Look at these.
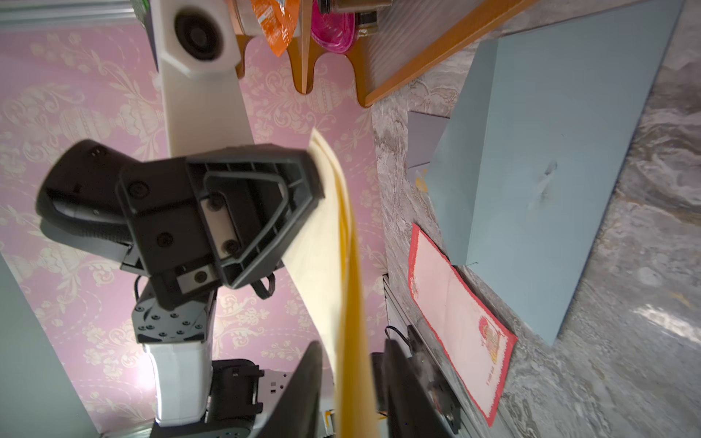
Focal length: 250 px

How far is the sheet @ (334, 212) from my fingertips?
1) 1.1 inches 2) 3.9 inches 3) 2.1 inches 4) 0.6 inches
3)
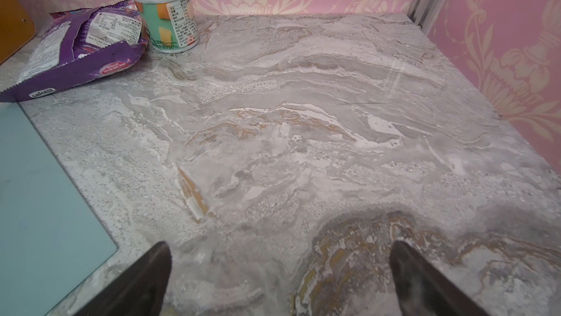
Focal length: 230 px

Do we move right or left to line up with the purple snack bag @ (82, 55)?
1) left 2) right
1)
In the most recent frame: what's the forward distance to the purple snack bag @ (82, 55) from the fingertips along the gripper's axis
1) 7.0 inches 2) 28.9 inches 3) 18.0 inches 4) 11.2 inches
1)
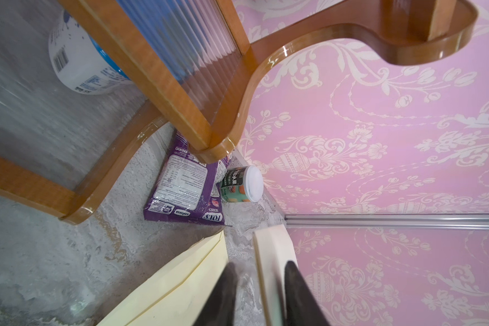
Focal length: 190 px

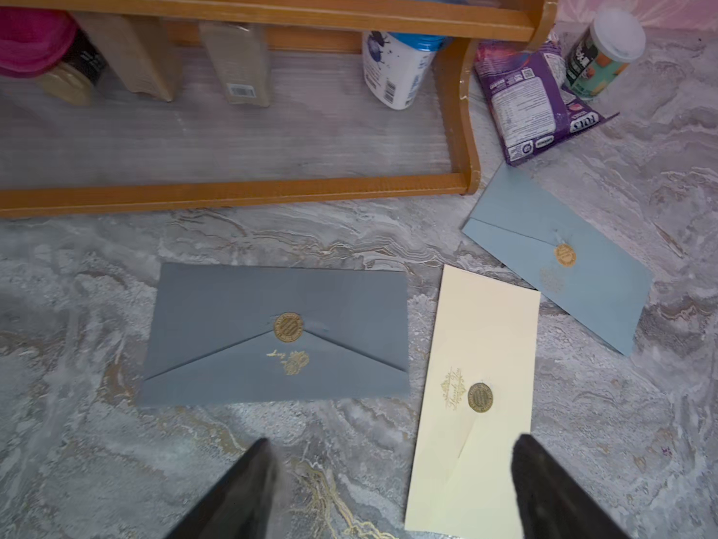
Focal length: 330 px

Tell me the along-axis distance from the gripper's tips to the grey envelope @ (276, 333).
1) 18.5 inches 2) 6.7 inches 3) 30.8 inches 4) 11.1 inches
2)
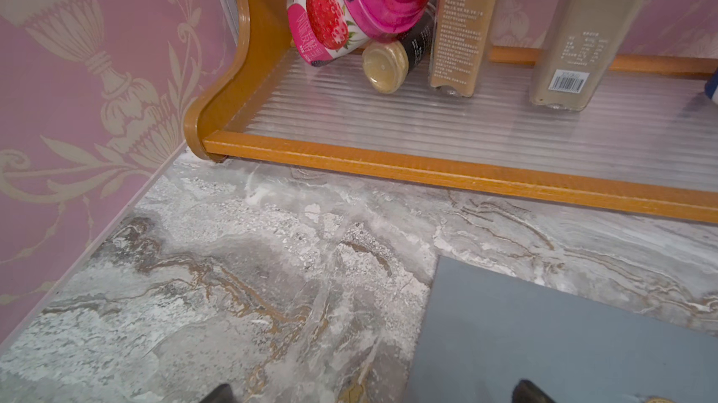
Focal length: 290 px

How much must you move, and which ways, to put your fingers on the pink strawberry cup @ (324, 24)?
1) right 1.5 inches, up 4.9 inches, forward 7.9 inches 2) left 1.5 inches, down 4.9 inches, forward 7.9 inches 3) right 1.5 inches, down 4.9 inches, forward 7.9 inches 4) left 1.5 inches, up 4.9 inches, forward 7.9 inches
4)
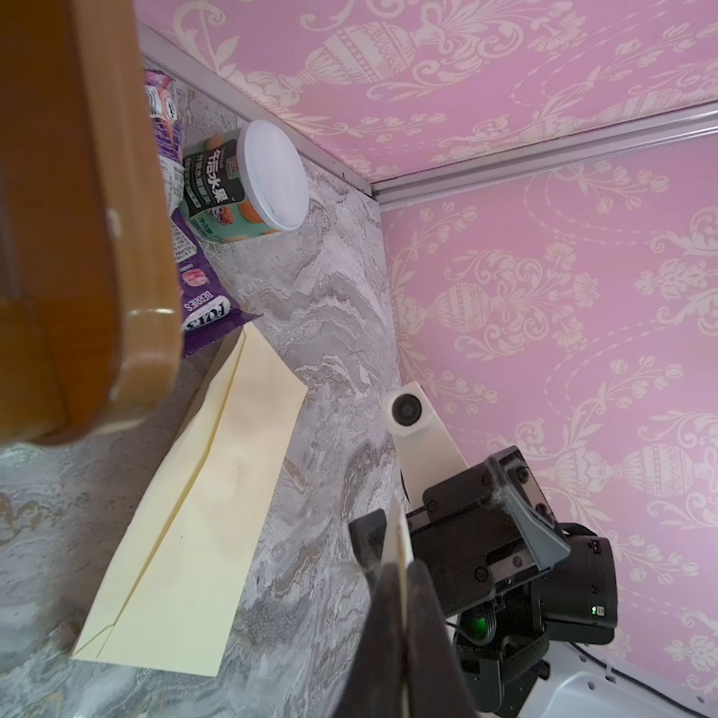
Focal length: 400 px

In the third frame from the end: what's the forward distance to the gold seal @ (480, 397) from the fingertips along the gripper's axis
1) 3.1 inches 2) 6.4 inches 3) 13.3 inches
2)
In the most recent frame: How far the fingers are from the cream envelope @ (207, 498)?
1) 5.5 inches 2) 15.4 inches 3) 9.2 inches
3)
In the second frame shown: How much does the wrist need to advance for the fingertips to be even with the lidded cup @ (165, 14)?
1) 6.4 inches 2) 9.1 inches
2)
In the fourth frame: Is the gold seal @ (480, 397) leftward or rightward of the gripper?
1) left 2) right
2)
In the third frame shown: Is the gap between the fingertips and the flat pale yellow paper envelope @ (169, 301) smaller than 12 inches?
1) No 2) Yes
2)
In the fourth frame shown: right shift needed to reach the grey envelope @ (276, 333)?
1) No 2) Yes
1)
